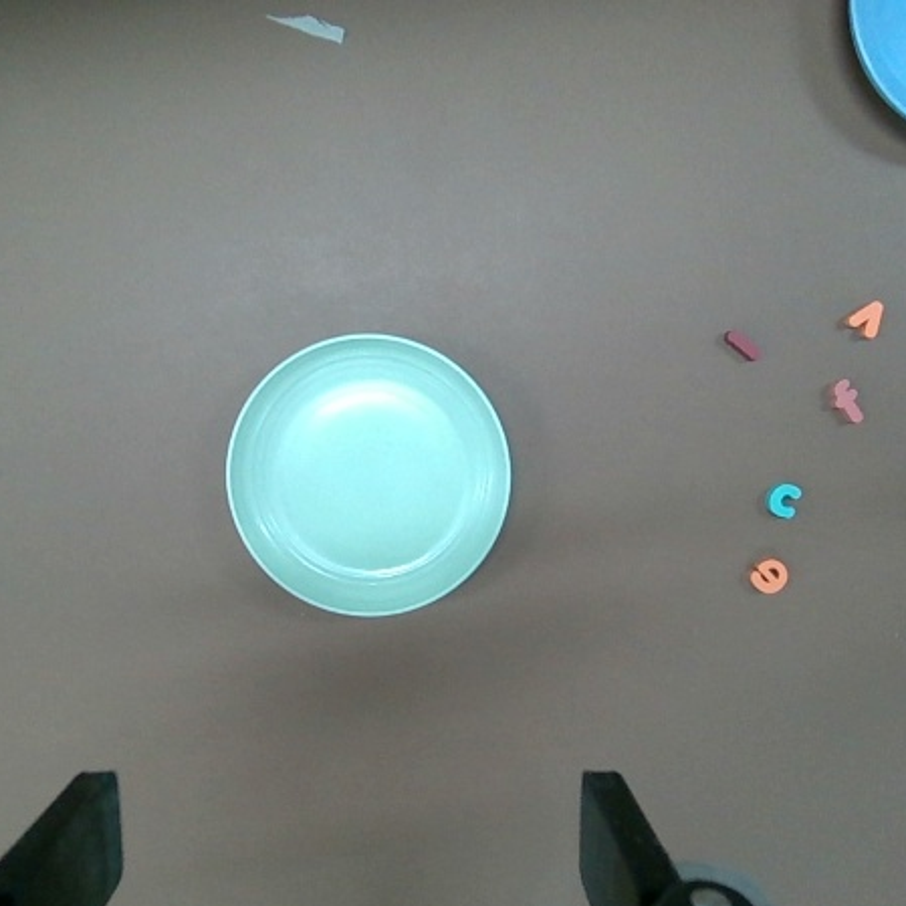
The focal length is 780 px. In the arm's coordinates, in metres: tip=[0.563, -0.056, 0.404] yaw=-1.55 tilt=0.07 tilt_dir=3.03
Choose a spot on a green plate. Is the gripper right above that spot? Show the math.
Green plate: at (366, 469)
Going straight down, the gripper lands at: (393, 491)
Offset right in the image ≈ -0.019 m
Offset up in the image ≈ 0.016 m
Image right, in the arm's axes = (cos(yaw), sin(yaw)) = (cos(-1.55), sin(-1.55)) = (0.021, -1.000)
Image up, in the arm's axes = (-sin(yaw), cos(yaw)) = (1.000, 0.021)
Move = offset right × image right + offset up × image up = -0.019 × (0.021, -1.000) + 0.016 × (1.000, 0.021) = (0.016, 0.019) m
Goal = tip + move = (0.563, -0.056) + (0.016, 0.019) = (0.579, -0.037) m
Length of the move = √(0.016² + 0.019²) = 0.025 m
Lined up (within 0.02 m)? 0.025 ≥ 0.02, so no
